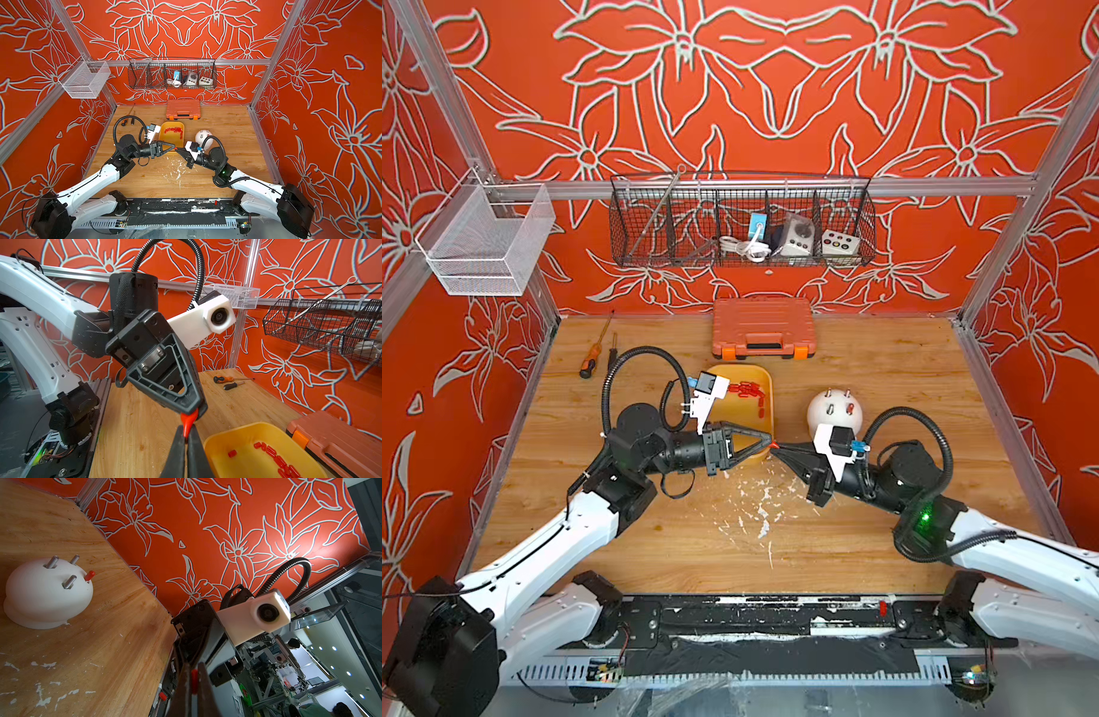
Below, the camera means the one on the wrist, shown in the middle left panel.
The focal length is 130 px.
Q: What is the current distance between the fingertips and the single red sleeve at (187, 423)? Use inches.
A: 0.3
